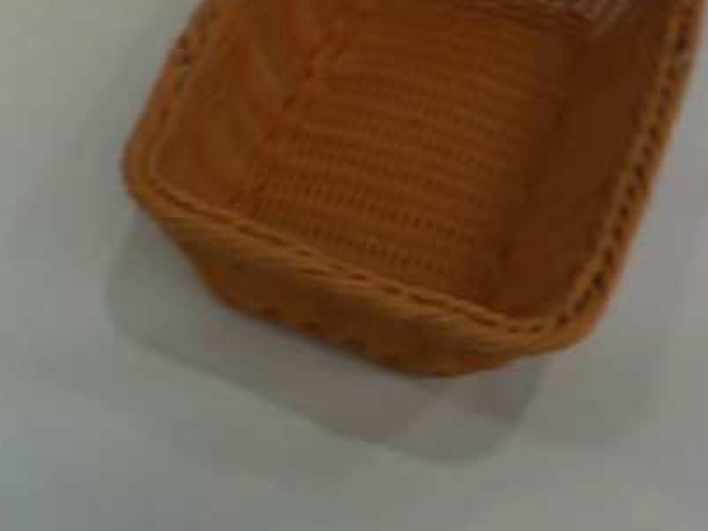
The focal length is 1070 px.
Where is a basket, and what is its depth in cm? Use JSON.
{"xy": [403, 177], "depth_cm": 52.7}
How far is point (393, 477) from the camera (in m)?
0.470
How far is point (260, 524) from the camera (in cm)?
45.9
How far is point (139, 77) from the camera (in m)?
0.577
